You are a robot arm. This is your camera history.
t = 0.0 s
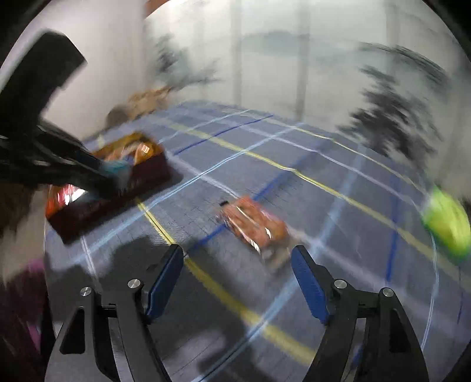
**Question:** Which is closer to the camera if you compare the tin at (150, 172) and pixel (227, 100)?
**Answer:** the tin at (150, 172)

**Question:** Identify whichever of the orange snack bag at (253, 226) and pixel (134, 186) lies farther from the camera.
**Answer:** pixel (134, 186)

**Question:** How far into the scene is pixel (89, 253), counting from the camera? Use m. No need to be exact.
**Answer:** approx. 0.18 m

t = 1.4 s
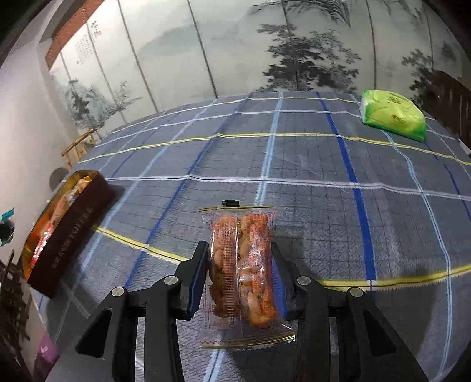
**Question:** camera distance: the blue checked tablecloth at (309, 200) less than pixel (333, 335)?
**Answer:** no

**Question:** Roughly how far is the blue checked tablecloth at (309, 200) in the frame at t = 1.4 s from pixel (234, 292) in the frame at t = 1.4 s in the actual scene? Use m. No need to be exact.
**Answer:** approx. 0.12 m

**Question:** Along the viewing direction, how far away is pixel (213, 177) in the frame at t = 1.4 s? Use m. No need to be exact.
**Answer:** approx. 0.23 m

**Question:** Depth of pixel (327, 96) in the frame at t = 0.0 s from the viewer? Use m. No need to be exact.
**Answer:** approx. 0.79 m

